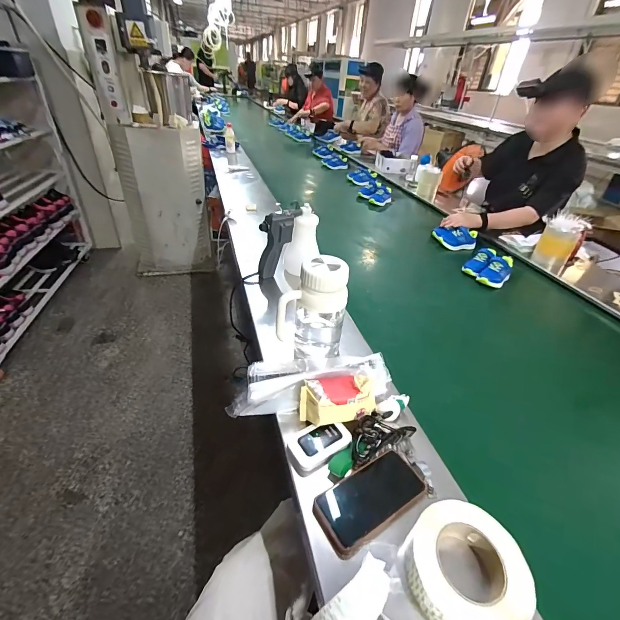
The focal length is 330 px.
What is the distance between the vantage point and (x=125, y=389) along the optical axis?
142.8 cm

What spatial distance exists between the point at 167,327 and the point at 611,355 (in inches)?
71.73

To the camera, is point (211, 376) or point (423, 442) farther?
point (211, 376)

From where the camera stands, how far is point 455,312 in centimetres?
112.0

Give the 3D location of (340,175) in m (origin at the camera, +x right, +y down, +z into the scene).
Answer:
(0.208, -0.907, 2.232)

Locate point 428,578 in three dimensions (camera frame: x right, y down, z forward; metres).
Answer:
(0.135, 0.306, 0.377)

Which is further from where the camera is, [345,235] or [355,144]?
[355,144]

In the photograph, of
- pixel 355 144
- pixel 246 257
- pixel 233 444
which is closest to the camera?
pixel 233 444

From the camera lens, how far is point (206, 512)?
42.08 inches

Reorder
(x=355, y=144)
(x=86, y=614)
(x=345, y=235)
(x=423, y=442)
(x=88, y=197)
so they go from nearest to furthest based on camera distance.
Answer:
1. (x=423, y=442)
2. (x=86, y=614)
3. (x=345, y=235)
4. (x=88, y=197)
5. (x=355, y=144)

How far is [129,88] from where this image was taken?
5.895ft

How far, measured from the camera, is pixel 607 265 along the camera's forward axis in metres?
1.382

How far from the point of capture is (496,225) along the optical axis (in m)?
1.359

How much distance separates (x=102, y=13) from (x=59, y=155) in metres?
0.812

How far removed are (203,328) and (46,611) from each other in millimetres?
1159

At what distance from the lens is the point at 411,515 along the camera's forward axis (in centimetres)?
46.3

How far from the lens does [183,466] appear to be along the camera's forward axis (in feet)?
3.867

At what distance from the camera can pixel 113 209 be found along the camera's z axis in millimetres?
2389

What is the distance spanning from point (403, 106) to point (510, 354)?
81.56 inches

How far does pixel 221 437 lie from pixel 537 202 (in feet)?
5.202

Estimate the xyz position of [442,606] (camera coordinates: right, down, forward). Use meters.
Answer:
(0.144, 0.324, 0.361)

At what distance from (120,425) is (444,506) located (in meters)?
1.244
